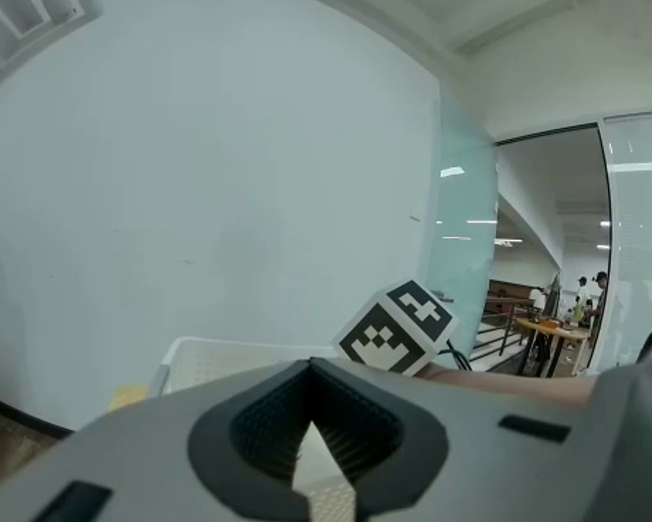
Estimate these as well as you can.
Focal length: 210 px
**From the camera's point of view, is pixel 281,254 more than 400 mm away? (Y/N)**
Y.

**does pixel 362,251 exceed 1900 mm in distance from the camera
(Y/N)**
N.

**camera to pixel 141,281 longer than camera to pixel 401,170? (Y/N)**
N.

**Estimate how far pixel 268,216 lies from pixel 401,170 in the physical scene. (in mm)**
758 mm.

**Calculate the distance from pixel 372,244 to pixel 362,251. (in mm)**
67 mm.

